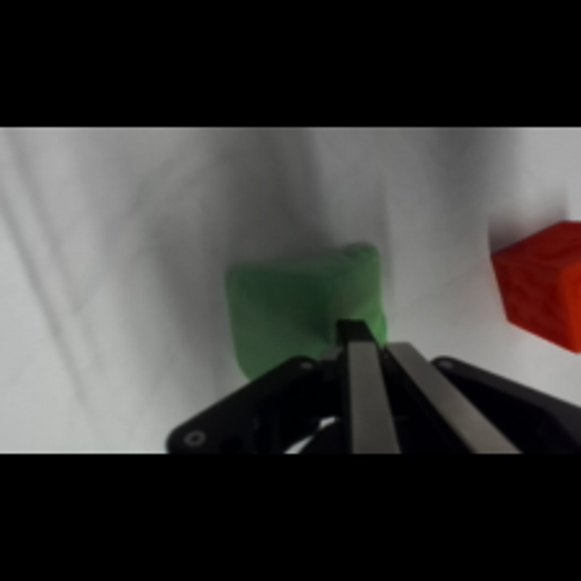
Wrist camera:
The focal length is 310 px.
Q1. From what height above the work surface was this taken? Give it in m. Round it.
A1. 0.20m

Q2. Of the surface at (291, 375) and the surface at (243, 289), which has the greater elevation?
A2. the surface at (291, 375)

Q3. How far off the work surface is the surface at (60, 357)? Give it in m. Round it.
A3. 0.00m

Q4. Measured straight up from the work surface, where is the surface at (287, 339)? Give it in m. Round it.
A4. 0.03m

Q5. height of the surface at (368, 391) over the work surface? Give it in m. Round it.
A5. 0.12m

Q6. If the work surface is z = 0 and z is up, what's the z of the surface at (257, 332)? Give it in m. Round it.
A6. 0.02m

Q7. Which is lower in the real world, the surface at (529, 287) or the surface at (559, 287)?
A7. the surface at (529, 287)

